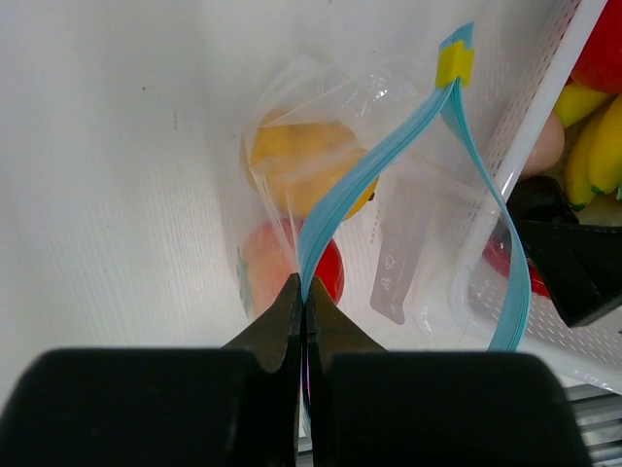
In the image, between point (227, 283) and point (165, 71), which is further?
point (227, 283)

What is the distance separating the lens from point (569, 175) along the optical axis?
0.978 ft

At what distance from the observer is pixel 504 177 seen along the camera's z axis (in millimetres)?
231

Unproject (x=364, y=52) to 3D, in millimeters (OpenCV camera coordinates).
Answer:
(42, -149, 303)

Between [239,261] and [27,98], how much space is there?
0.202 m

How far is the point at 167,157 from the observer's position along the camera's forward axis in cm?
30.4

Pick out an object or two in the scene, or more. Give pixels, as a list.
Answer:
- zip-top bag (320, 165)
- yellow-orange fruit (292, 161)

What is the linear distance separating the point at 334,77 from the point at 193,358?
12.06 inches

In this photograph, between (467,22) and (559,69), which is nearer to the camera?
(559,69)

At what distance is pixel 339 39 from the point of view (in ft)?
0.980

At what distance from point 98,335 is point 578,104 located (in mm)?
443

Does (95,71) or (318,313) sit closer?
(318,313)

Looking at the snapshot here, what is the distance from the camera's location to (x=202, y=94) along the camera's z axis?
29.6 centimetres

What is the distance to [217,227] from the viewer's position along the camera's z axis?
323 mm

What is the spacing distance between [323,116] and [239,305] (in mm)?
179

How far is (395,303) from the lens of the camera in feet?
1.183

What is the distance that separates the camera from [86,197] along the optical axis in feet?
0.997

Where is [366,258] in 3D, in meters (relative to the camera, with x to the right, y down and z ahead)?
(0.050, 0.019, 0.346)
